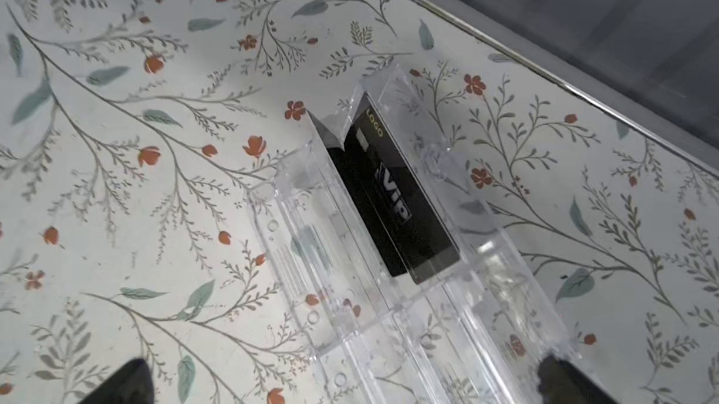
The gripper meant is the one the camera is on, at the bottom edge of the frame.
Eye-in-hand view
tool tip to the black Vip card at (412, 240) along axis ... 9.4 cm
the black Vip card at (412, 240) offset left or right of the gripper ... 2.7 cm to the right
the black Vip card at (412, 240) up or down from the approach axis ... down
